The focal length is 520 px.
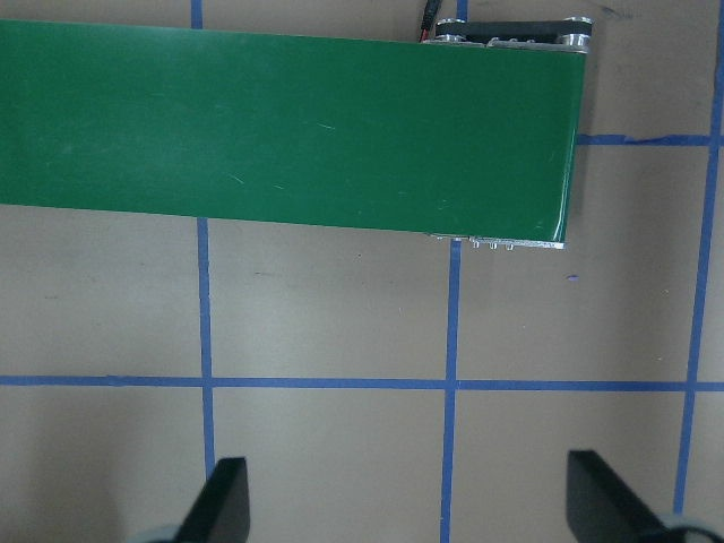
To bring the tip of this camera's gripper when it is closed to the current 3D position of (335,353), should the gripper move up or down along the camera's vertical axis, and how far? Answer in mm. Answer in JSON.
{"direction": "down", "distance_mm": 26}

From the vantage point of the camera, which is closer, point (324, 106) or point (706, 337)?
point (324, 106)

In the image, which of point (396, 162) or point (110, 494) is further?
point (110, 494)

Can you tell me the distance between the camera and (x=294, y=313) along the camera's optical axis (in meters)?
0.519

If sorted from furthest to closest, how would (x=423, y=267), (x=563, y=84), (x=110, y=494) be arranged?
(x=110, y=494) > (x=423, y=267) > (x=563, y=84)

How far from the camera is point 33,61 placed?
1.391 feet

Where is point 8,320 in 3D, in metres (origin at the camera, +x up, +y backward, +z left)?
(-0.053, -0.523, 0.362)

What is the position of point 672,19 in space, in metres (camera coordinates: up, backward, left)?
(0.227, -0.475, -0.278)

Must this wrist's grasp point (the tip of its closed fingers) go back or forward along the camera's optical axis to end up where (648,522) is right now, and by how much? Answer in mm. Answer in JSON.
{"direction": "back", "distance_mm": 49}

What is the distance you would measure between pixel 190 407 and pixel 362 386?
17.8 cm

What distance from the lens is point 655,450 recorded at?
1.751ft

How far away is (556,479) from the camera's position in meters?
0.540

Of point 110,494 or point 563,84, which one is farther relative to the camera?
point 110,494

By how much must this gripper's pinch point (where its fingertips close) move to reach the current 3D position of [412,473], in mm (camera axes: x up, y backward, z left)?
(-153, -381, -34)

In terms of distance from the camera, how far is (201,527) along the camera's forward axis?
110 millimetres

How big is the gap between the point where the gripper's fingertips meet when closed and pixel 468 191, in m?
0.307

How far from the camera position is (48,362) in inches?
20.83

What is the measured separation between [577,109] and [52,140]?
432 millimetres

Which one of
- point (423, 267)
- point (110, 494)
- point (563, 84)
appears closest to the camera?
point (563, 84)

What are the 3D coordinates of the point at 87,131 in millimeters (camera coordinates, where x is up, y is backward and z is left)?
(113, -431, 232)

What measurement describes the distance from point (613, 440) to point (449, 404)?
0.172 m

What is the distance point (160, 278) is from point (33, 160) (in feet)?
0.490

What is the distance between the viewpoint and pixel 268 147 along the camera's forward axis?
43.0 centimetres

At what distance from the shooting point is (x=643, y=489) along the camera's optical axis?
1.771 feet

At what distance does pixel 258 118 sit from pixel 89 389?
0.332 m

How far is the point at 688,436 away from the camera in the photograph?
53.1cm

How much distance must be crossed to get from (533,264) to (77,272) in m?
0.448
